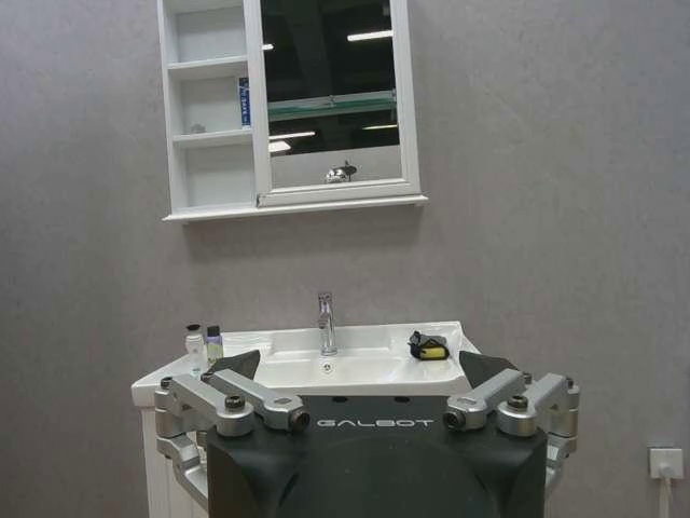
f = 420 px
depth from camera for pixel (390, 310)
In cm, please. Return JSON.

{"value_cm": 133.4}

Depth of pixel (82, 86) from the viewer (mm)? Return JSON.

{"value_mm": 1419}

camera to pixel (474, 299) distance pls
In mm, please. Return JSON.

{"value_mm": 1309}

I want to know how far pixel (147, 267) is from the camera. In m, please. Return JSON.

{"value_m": 1.412}

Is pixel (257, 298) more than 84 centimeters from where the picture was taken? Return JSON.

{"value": true}

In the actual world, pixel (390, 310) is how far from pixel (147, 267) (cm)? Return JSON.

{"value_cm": 82.1}

